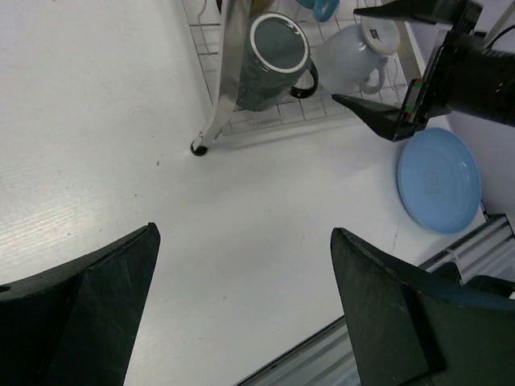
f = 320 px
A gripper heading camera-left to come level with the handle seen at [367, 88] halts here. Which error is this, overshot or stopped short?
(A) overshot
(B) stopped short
A
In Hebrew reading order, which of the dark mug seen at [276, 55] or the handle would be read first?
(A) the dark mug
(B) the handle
B
